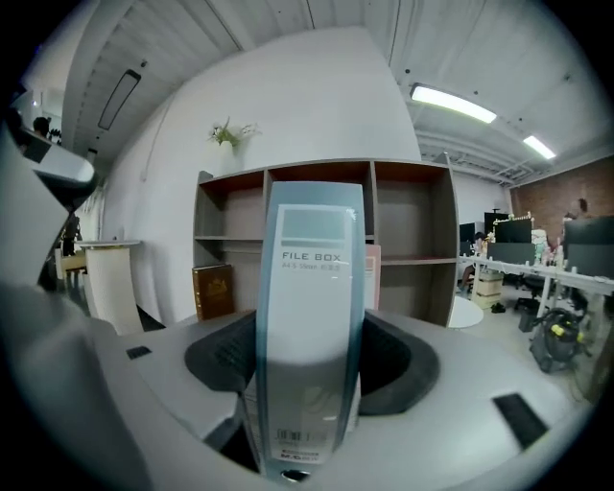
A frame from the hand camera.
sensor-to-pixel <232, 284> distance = 0.571 m
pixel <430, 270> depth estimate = 0.430 m
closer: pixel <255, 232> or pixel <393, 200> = pixel <393, 200>
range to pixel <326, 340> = 0.066 m
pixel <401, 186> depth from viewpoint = 0.453 m
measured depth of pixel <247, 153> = 0.577 m
